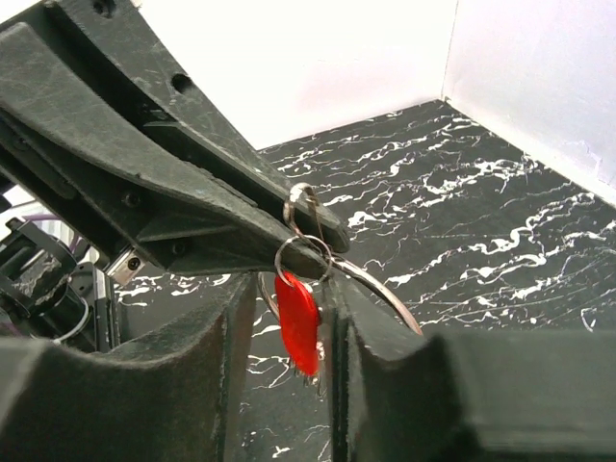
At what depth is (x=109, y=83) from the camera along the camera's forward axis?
0.127 metres

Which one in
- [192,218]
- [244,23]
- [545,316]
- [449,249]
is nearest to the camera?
[192,218]

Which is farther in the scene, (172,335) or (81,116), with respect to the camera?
(81,116)

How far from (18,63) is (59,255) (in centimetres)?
33.1

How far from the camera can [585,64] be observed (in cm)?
56.2

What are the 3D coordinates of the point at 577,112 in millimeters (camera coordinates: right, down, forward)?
(426, -194, 594)

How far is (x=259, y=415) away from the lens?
0.373m

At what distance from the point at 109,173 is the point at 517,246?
51.6 centimetres

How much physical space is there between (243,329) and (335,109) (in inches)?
28.33

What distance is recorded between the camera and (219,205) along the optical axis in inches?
4.93

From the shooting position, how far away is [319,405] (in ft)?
1.233

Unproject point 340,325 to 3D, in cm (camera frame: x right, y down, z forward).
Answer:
(0.8, 2.4, 9.9)

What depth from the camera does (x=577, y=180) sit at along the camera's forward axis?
0.604 metres

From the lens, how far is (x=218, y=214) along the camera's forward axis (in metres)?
0.133

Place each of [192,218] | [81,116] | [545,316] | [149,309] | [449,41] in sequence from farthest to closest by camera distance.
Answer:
[449,41] → [149,309] → [545,316] → [192,218] → [81,116]

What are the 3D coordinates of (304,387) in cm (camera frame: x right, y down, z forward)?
(-0.4, 15.8, 39.1)

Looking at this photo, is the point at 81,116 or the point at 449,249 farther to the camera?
the point at 449,249

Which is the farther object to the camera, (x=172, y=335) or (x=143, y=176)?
(x=143, y=176)

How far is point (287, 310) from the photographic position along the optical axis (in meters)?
0.139

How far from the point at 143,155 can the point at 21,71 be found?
0.038 meters

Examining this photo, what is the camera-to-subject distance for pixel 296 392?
1.271 ft

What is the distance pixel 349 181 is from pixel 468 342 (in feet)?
1.998

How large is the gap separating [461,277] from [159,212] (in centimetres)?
41.8
